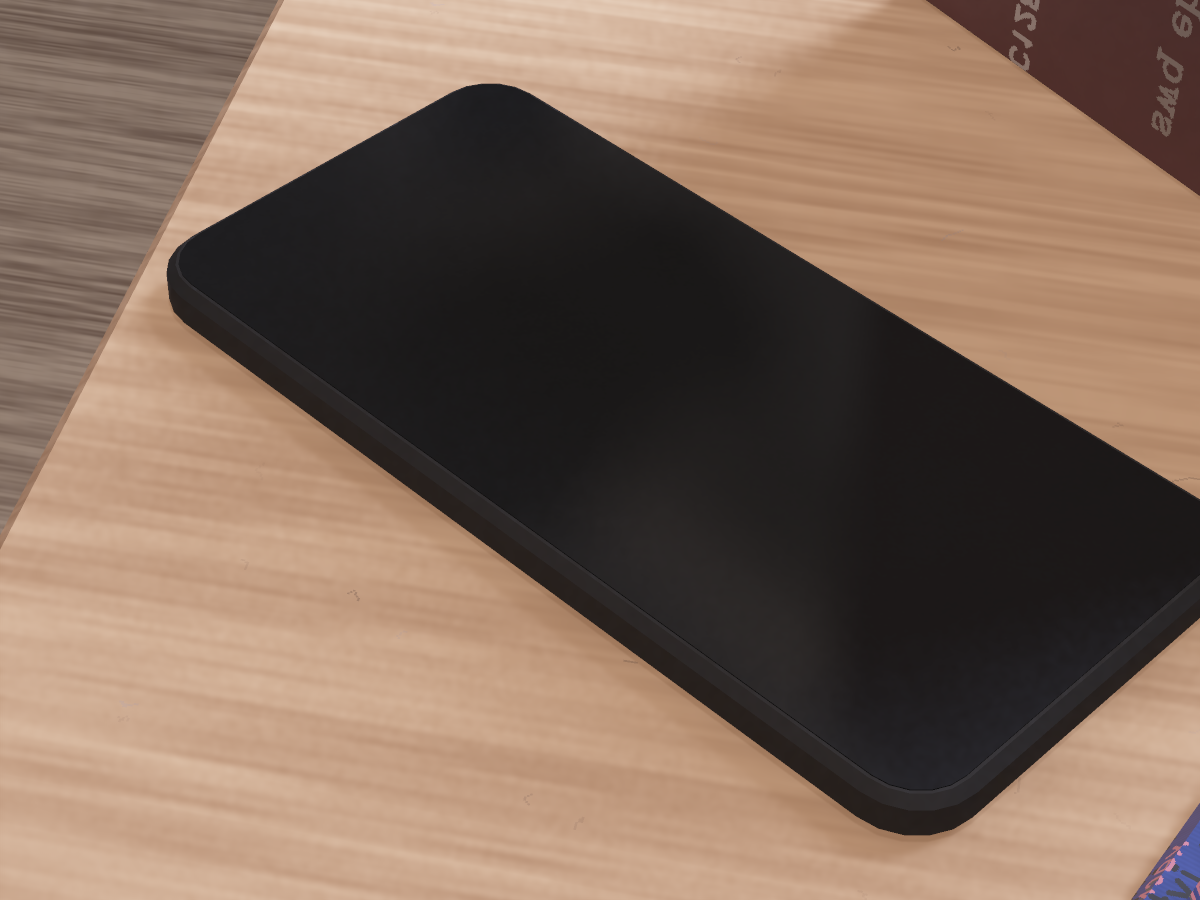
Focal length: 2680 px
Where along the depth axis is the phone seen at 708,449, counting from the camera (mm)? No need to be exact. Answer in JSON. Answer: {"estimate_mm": 383}
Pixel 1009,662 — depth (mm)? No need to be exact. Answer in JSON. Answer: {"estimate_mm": 355}
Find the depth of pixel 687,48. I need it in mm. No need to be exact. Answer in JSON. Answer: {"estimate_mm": 471}
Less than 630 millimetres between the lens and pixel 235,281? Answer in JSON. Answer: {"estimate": true}
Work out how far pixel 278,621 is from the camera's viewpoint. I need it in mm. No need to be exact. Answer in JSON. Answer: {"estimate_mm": 368}
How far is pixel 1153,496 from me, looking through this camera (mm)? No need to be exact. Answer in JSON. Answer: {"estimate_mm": 379}
